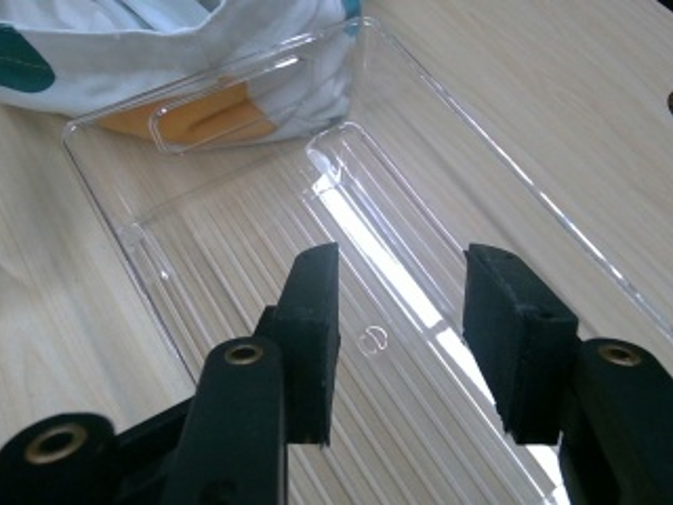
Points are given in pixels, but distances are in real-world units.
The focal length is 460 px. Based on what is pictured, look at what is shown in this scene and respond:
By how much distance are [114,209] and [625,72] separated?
37.5 centimetres

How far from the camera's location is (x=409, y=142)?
11.62 inches

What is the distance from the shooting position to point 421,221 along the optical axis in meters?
0.269

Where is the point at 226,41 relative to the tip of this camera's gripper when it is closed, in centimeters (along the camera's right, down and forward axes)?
(-6.3, -9.9, 9.0)

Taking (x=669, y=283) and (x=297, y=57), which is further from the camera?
(x=669, y=283)

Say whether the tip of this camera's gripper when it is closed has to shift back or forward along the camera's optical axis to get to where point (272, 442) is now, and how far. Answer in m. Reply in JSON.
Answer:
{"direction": "back", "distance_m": 0.059}

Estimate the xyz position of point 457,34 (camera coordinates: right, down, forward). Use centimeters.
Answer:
(9.3, -16.8, 34.6)

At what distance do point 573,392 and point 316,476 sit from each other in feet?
0.533

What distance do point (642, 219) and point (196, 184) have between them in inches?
10.91

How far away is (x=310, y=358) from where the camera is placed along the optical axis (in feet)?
0.239

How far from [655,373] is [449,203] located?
0.219 m

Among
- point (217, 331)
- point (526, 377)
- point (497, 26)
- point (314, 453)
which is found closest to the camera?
point (526, 377)

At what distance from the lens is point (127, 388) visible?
0.721 ft

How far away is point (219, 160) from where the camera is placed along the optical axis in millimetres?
280

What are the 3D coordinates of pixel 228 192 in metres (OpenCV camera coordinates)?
(-0.063, -0.035, 0.270)

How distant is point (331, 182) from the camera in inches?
10.94

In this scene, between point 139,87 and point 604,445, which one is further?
point 139,87

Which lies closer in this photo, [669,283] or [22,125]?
[669,283]

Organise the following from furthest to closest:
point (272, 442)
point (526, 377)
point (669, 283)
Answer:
point (669, 283), point (526, 377), point (272, 442)

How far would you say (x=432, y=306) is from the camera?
0.246m

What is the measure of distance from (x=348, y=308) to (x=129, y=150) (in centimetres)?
16.2

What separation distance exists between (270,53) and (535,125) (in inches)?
7.56

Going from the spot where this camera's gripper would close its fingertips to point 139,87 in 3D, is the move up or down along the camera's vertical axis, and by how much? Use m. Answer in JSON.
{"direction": "up", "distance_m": 0.082}

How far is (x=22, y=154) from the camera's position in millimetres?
274

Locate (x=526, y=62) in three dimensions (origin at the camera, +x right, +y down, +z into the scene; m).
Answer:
(0.144, -0.144, 0.337)

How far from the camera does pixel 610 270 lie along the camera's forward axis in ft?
0.859

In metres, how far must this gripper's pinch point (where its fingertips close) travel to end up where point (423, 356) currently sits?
0.133
